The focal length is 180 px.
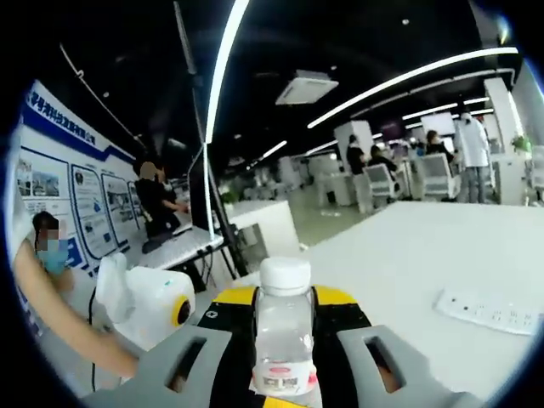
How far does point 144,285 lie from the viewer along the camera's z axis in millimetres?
84

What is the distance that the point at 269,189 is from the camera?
5053 millimetres

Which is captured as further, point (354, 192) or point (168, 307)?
point (354, 192)

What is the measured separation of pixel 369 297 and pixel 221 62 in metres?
2.28

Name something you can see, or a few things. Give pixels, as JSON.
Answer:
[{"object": "white power strip", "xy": [493, 310]}]

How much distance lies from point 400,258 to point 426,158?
224.0 centimetres

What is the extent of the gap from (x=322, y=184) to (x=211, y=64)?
12.779 feet

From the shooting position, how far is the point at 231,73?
7.013ft

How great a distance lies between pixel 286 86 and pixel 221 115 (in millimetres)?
1629

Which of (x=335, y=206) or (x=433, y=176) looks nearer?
(x=433, y=176)

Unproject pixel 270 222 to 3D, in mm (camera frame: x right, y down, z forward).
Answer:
(-129, 160, 1947)

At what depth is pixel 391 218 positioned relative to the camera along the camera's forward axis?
0.64 m

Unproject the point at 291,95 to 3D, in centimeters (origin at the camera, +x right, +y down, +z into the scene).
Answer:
(16.9, -203.3, 280.2)

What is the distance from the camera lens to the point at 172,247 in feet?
1.55

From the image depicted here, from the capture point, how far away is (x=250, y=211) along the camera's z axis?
1976 mm

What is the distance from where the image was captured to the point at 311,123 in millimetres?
4745

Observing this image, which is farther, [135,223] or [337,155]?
[337,155]

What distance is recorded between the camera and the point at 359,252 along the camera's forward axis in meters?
0.47
